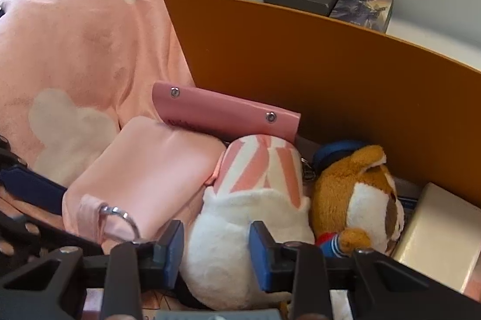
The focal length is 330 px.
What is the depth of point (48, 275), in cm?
7.8
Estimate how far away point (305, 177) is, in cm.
21.9
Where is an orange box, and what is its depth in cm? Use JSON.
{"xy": [462, 92], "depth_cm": 13.0}
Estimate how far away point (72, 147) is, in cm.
23.8
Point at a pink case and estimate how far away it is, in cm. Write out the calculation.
Position in the image: (228, 118)
Endpoints: (152, 100), (296, 134)
Span in pixels = sqrt((296 - 152)**2 + (134 - 100)**2) = 148 px
Actual span ~ 10.2 cm
Depth = focal length * actual span / span in pixels = 330 * 10.2 / 148 = 22.7 cm
